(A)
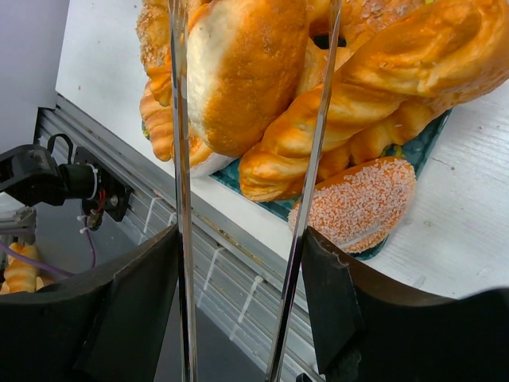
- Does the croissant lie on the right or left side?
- Right
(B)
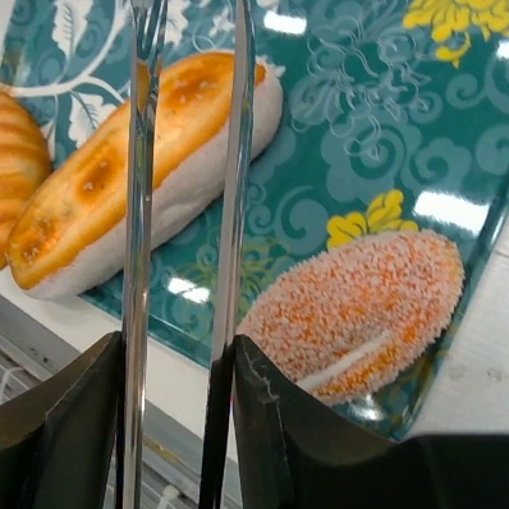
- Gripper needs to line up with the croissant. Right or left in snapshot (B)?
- Left
